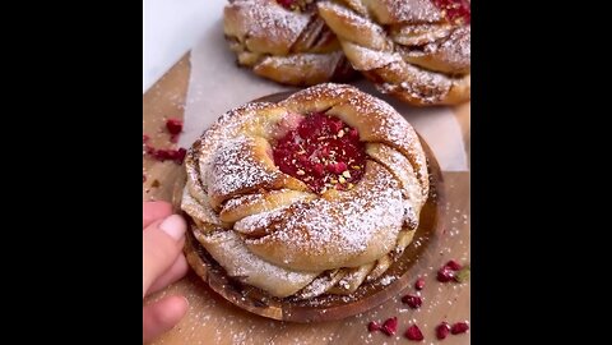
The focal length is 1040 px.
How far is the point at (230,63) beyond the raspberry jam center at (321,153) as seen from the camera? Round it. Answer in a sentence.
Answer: Subtracting the depth of the raspberry jam center at (321,153) from that of the point at (230,63) gives 11 cm.
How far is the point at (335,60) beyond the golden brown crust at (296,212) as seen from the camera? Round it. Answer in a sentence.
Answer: Subtracting the depth of the golden brown crust at (296,212) from that of the point at (335,60) gives 11 cm.
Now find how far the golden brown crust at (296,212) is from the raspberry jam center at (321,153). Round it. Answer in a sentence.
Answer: In the real scene, the raspberry jam center at (321,153) and the golden brown crust at (296,212) are separated by 4 cm, point to point.
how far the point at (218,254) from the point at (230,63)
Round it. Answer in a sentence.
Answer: The Euclidean distance from the point at (218,254) to the point at (230,63) measures 16 cm.
